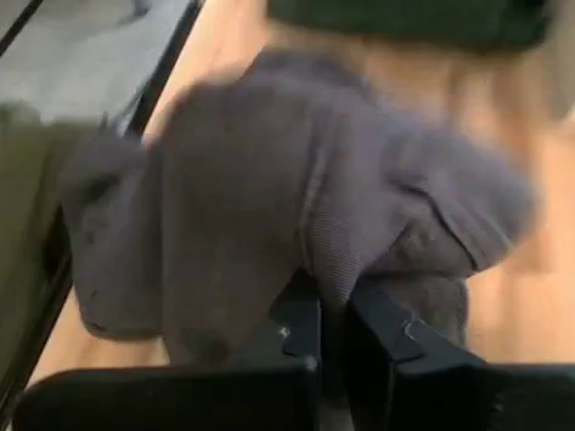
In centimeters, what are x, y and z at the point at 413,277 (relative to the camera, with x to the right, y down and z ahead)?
(3.7, 1.8, 11.3)

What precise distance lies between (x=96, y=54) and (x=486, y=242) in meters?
2.127

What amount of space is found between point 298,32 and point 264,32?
4.5 cm

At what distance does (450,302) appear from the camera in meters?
0.114

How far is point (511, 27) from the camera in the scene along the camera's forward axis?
40.4cm

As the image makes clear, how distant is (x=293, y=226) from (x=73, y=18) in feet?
7.833

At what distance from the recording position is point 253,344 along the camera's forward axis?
0.064 meters

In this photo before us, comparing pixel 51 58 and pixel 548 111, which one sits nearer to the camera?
pixel 548 111

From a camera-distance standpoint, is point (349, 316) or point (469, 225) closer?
point (349, 316)

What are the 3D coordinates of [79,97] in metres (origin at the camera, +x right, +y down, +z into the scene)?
(-0.906, -0.514, 1.733)

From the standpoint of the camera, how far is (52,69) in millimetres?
1835

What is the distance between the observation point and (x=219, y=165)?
12.8 cm

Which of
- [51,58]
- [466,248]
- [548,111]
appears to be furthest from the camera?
[51,58]

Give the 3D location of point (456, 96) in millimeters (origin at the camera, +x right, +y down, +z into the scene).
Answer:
(175, -123, 403)

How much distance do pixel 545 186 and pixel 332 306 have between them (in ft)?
1.144

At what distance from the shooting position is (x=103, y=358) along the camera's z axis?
308mm

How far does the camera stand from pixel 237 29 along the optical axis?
50.6 centimetres

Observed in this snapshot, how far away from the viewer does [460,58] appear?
42.5cm

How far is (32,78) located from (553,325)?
2179 mm

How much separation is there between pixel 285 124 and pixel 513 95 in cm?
37.4

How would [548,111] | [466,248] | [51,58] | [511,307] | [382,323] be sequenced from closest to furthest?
[382,323] < [466,248] < [511,307] < [548,111] < [51,58]

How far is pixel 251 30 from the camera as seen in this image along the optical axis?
0.501 meters

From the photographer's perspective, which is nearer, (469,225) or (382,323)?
(382,323)
